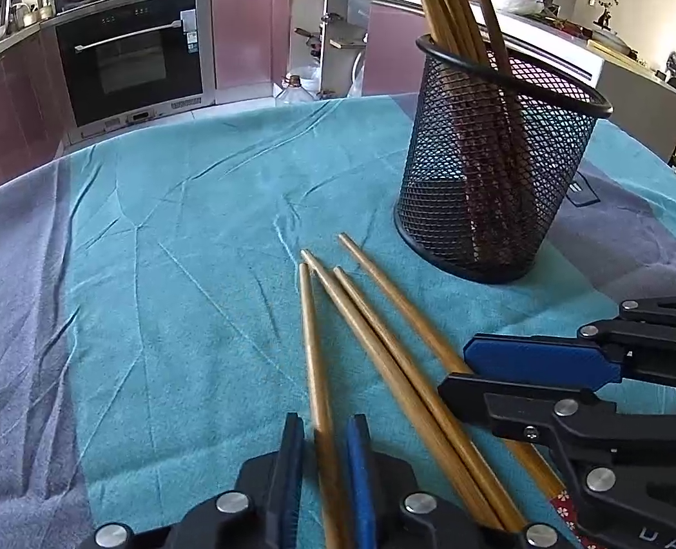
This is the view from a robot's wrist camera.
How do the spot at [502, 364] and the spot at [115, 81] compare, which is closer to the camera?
The spot at [502, 364].

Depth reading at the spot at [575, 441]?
7.9 cm.

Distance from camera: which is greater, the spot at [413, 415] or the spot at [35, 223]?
The spot at [35, 223].

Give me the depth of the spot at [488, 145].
14.1 cm.

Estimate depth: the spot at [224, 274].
17.0 cm.

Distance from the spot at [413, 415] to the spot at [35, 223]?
23.3 cm.

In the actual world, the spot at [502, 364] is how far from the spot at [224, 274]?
12.1 cm.

